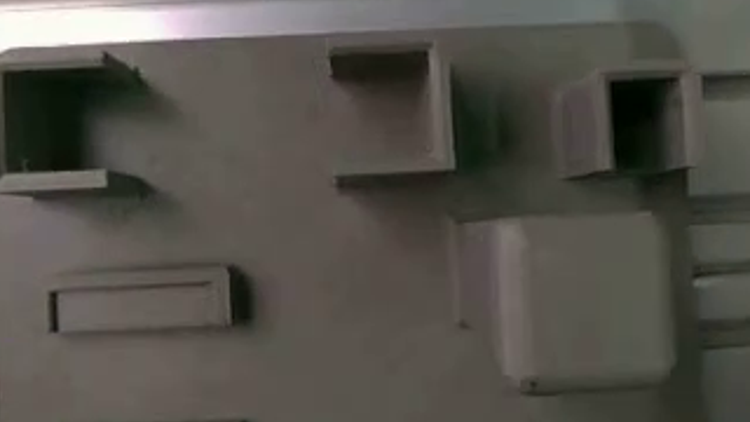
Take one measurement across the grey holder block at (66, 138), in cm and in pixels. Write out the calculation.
Actual span ≈ 3.8 cm
Edge pixels: (66, 50), (66, 193)
Span in the image = 193 − 50 = 143 px
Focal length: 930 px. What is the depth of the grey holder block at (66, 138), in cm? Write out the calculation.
Distance from the camera = focal length × actual span / span in the image = 930 × 3.8 / 143 = 24.7 cm
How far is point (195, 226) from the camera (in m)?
0.286
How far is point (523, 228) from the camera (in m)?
0.151
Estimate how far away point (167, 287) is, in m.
0.275
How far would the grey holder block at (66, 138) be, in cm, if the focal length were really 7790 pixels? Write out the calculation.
Distance from the camera = focal length × actual span / span in the image = 7790 × 3.8 / 143 = 207.0 cm
